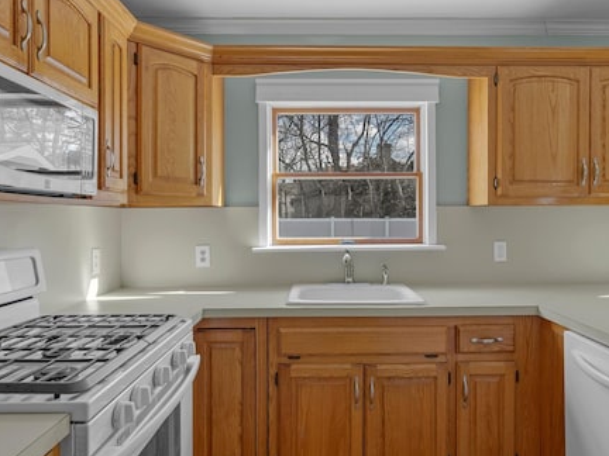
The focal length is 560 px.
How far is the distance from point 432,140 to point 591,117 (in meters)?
0.77

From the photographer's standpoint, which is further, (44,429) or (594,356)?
(594,356)

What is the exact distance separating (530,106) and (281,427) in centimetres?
188

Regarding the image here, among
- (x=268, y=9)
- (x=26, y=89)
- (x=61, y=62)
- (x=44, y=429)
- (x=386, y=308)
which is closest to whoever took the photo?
(x=44, y=429)

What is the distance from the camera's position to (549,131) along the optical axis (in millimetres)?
2673

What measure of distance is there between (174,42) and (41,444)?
6.45 feet

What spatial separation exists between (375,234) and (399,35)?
108cm

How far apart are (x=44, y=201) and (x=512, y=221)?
7.57 feet

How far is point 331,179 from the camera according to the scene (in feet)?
10.2

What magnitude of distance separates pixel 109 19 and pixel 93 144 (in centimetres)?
57

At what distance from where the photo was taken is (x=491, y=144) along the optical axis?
2.70 metres

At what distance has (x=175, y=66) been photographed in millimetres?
2568

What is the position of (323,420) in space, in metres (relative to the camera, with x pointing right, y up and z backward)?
(0.08, -0.81, -2.34)

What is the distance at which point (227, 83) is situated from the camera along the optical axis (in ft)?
9.87

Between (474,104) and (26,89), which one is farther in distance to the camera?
(474,104)

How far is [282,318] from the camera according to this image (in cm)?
233

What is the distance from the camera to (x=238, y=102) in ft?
9.89

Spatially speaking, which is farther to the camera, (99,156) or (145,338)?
(99,156)

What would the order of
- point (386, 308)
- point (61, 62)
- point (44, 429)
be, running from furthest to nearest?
point (386, 308) → point (61, 62) → point (44, 429)

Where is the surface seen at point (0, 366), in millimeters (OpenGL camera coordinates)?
(-694, -318, -1300)

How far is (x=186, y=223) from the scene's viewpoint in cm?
299

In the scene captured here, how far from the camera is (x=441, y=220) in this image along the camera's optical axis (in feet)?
9.84

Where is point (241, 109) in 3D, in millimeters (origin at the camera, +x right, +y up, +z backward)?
(-332, 632, -3019)
